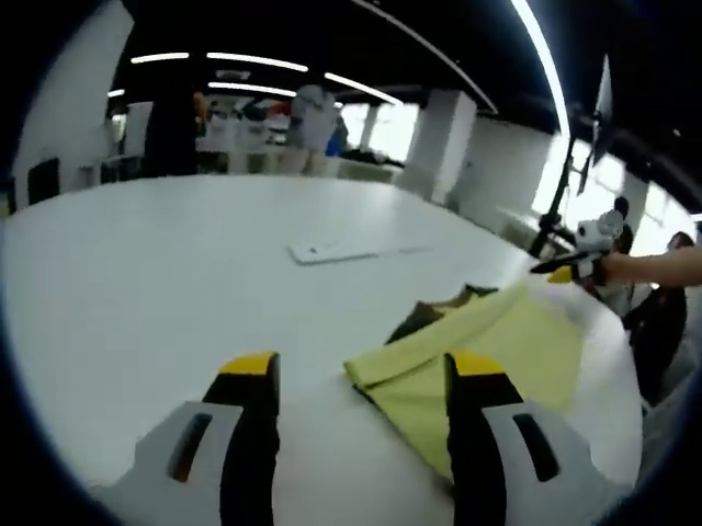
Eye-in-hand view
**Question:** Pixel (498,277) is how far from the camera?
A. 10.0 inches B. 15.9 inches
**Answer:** B.

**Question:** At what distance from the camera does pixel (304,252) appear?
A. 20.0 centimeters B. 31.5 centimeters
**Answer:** B.

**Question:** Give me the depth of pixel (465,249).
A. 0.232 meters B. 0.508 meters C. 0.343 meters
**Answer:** B.

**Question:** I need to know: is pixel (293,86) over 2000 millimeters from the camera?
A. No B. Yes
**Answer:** B.

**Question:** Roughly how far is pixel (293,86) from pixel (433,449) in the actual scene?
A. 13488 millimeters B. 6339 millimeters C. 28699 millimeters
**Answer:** B.

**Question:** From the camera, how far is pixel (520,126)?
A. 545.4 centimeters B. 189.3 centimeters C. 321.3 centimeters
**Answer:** C.

